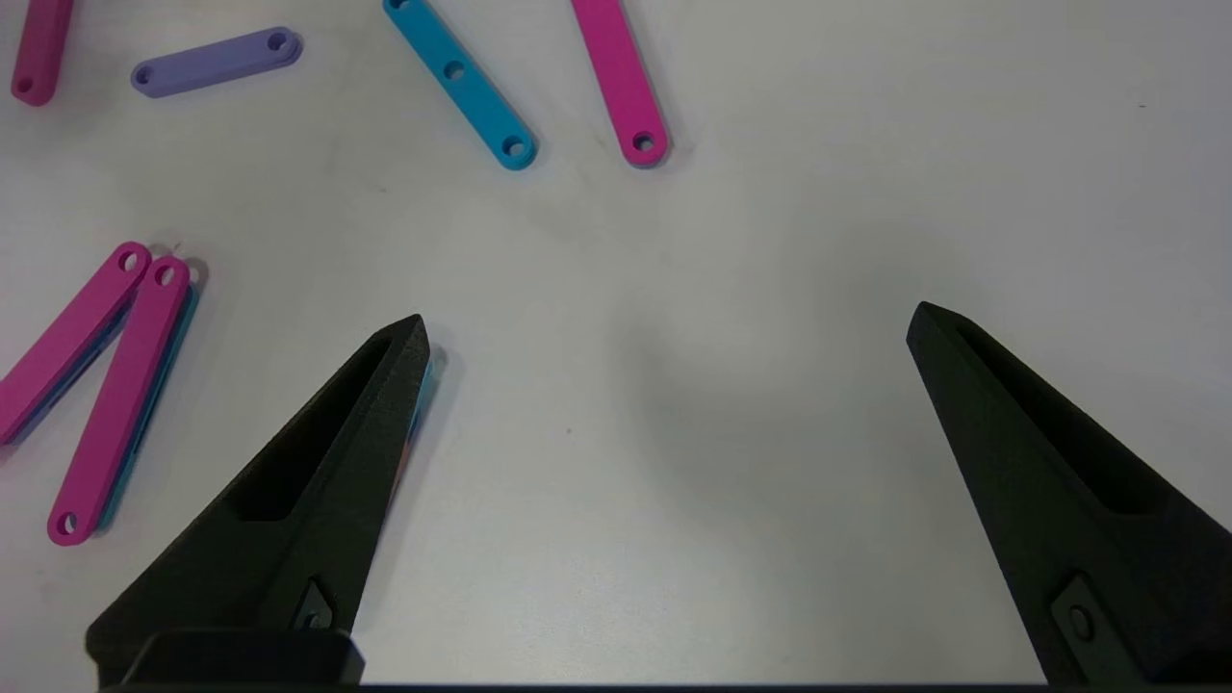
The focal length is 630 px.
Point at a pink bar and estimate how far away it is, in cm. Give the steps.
Position in the image: (620, 81)
Endpoints: (601, 87), (646, 72)
Apparent size = √((646 - 601)² + (87 - 72)²) = 47 px
Actual size ≈ 2.1 cm
Depth = focal length × actual size / apparent size = 630 × 2.1 / 47 = 28.1 cm
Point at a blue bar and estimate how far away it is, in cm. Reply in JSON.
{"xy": [461, 81], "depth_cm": 28.4}
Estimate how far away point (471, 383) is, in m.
0.263
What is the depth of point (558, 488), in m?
0.249
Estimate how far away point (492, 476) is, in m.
0.253
